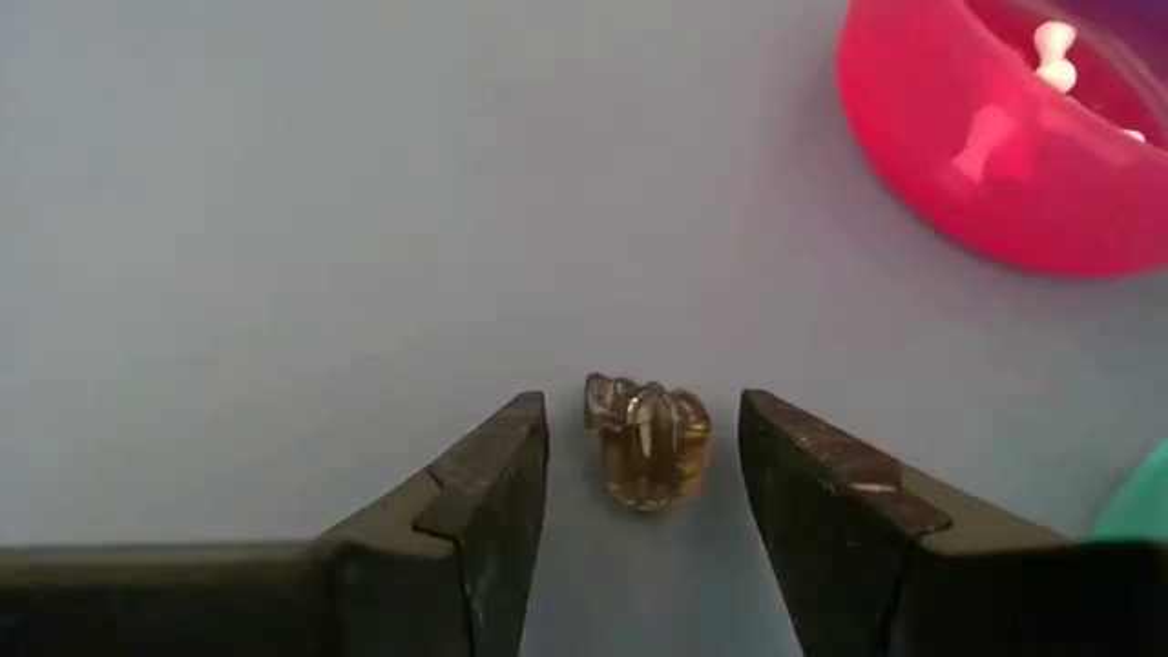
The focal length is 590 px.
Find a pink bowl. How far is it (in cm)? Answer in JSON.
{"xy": [1008, 156], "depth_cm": 10.9}
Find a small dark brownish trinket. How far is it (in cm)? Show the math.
Position in the image: (646, 418)
Opposite edges: (647, 384), (647, 510)
Size in pixels = 510 - 384 = 126 px
Actual size ~ 2.1 cm
Depth = focal length * actual size / size in pixels = 590 * 2.1 / 126 = 9.8 cm
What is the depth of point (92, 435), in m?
0.10
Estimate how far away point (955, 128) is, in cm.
11.5
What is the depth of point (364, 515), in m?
0.06
